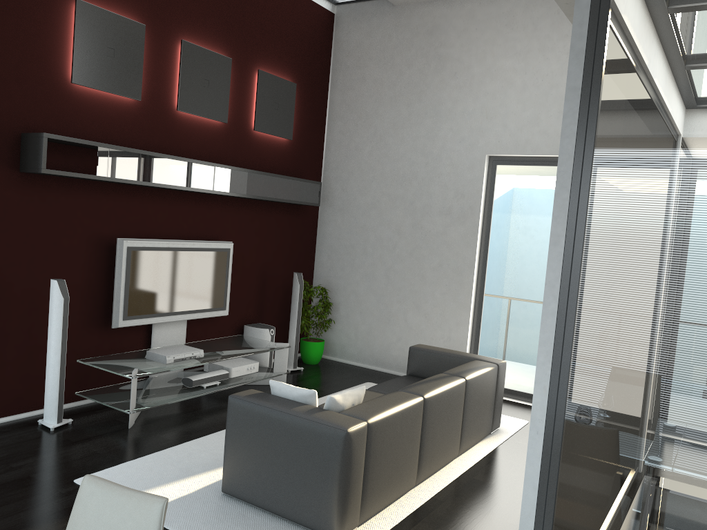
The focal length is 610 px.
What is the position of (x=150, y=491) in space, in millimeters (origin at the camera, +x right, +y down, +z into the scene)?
(-1285, 1429, 3869)

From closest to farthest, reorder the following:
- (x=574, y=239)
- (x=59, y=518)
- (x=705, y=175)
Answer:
1. (x=705, y=175)
2. (x=574, y=239)
3. (x=59, y=518)

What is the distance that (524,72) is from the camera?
666 centimetres

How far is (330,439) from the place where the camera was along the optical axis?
11.2 ft

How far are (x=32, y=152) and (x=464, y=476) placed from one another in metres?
4.08

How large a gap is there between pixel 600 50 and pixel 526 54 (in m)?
5.06

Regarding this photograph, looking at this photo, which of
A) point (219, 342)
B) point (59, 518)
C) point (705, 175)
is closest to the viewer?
point (705, 175)

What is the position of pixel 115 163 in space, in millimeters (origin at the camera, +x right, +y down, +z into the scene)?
(-1997, -855, 5142)

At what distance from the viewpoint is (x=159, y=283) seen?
5.79 meters

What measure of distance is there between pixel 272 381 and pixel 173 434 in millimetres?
1430

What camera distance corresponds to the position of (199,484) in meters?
4.03

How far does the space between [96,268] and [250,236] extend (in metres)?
2.00

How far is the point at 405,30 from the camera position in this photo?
743 cm

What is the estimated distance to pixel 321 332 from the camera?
7607mm

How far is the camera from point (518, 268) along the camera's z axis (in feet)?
22.4

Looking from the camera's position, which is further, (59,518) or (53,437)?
(53,437)

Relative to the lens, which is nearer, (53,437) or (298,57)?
(53,437)

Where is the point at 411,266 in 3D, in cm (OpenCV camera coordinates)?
(71, 2, 742)

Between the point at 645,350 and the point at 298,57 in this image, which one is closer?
the point at 645,350

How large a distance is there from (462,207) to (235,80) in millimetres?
2899

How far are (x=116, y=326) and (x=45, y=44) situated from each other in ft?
7.87

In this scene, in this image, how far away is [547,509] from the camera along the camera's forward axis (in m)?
2.06

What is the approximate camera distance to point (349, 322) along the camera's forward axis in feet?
25.9
